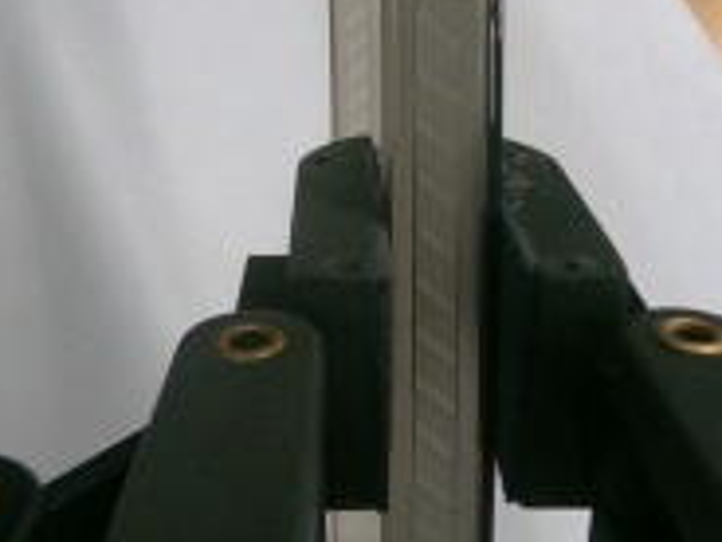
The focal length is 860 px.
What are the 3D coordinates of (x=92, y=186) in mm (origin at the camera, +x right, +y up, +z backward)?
(-71, 23, -225)

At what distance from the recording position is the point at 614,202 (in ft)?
1.048

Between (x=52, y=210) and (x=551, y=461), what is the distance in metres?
0.170

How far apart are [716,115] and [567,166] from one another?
114 mm

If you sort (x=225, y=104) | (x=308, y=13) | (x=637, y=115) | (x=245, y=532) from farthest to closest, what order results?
(x=637, y=115)
(x=308, y=13)
(x=225, y=104)
(x=245, y=532)

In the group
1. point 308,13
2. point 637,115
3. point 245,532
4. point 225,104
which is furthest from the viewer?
point 637,115

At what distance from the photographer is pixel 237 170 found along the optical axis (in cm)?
25.0

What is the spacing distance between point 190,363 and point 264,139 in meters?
0.195

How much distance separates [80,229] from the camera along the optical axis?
21.7cm

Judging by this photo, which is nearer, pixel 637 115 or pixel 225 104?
pixel 225 104

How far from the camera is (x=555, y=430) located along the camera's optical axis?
0.260 ft

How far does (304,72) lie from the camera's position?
282mm

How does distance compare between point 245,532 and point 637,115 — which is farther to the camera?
point 637,115

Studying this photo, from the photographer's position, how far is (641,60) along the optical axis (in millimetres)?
384

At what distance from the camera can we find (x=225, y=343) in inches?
2.93

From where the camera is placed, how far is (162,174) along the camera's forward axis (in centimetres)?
23.7

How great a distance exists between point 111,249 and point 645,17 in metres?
0.299

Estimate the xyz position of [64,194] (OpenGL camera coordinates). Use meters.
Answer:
(-0.077, 0.020, -0.220)

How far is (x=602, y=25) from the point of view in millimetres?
384

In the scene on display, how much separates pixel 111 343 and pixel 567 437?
14.9 cm

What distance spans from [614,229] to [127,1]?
0.186 meters

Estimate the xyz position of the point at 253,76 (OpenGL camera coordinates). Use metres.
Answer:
(-0.035, 0.063, -0.271)

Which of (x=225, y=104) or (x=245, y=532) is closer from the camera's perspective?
(x=245, y=532)
